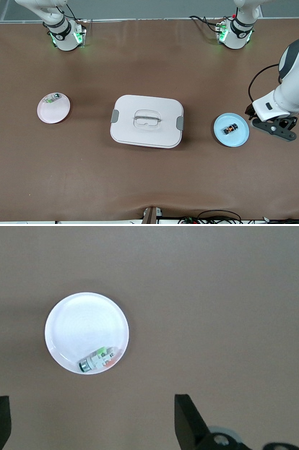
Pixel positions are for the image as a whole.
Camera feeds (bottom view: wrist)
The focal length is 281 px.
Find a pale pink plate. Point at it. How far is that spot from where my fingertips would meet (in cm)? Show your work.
Where the fingertips would meet: at (92, 400), depth ≈ 16.4 cm
Pale pink plate: at (84, 320), depth ≈ 61.9 cm
Ahead = object depth - fingertip depth = 61.9 - 16.4 = 45.5 cm
Right of the fingertips ≈ -4.8 cm
Down from the fingertips ≈ -1.2 cm
Distance = sqrt(ahead^2 + right^2 + down^2) = sqrt(45.5^2 + (-4.8)^2 + (-1.2)^2) = 45.8 cm
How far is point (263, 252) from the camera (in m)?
0.606
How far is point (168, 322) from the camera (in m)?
0.625
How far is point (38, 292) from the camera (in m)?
0.617
